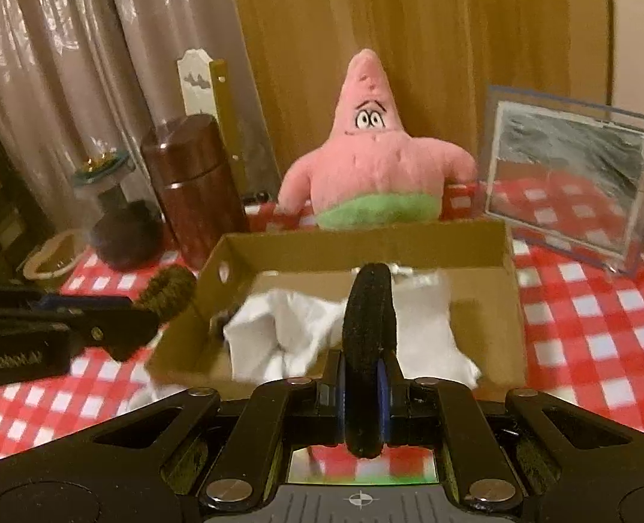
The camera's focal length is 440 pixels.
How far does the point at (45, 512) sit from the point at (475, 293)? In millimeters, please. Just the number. 459
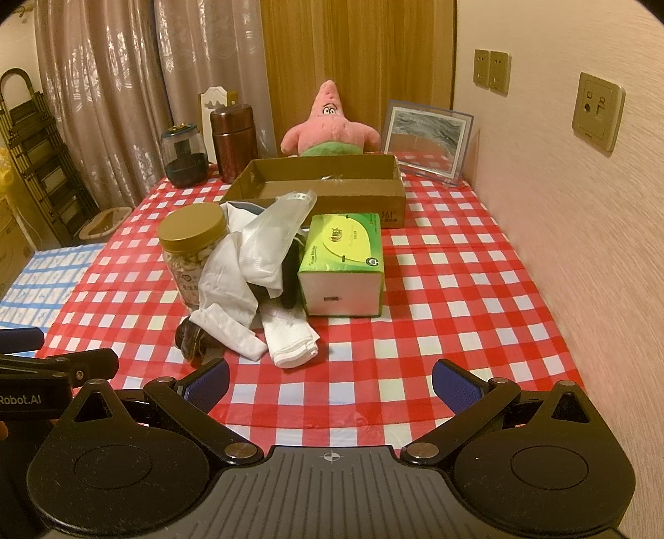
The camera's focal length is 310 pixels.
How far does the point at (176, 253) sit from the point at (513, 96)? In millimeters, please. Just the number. 607
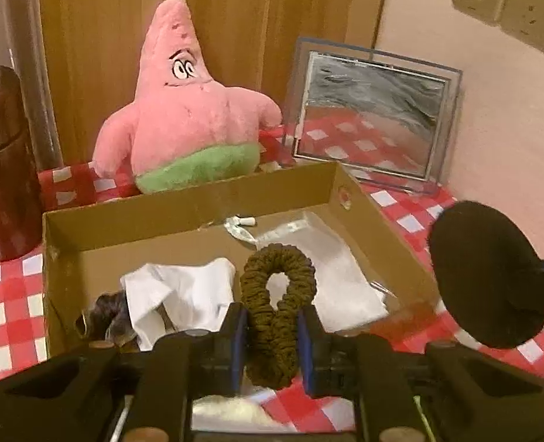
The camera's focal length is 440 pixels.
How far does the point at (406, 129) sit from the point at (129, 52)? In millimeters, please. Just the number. 372
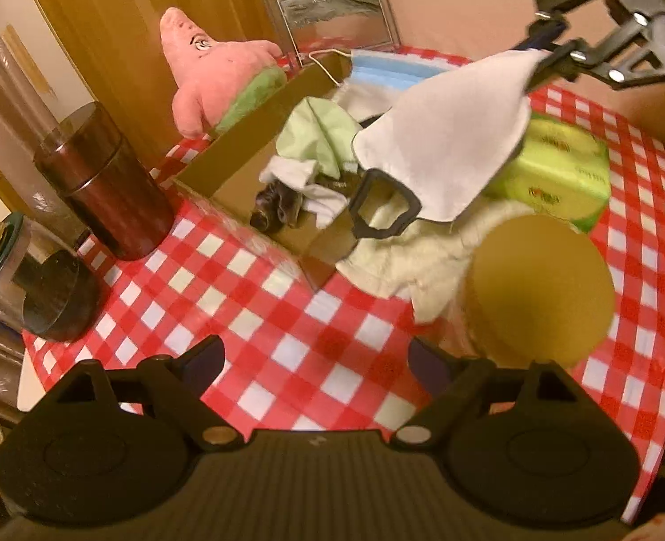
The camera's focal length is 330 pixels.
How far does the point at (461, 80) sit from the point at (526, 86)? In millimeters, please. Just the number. 45
